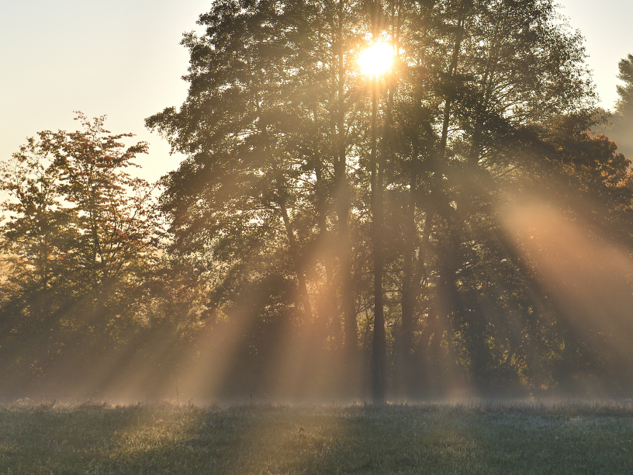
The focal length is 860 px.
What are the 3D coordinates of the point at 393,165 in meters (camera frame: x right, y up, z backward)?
(2.96, 2.74, -32.86)

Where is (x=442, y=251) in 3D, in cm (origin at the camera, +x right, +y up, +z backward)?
(500, -54, -3395)

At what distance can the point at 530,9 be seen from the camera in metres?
34.4

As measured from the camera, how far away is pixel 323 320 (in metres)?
39.1

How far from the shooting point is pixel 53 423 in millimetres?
21695

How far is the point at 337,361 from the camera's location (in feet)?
127

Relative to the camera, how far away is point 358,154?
35.1m

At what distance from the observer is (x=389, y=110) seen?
3257 centimetres

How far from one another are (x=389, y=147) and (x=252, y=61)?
6.32 meters

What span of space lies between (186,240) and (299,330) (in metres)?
6.30

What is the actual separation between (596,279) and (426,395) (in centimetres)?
901

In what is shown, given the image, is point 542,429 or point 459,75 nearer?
point 542,429

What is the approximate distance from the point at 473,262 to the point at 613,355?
12.1 metres

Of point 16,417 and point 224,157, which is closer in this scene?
point 16,417

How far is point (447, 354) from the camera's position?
3810 centimetres

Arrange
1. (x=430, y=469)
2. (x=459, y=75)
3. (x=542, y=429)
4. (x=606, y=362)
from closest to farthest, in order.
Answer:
(x=430, y=469)
(x=542, y=429)
(x=459, y=75)
(x=606, y=362)

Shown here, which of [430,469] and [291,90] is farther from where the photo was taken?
[291,90]

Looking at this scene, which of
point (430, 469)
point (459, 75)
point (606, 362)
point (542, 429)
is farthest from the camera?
point (606, 362)

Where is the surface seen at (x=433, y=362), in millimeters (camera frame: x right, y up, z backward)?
(5249, -5550, -38629)

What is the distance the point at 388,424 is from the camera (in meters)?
21.2

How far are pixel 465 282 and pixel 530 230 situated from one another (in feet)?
11.3

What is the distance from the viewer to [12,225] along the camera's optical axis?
4839cm

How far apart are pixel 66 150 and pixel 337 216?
19165 millimetres
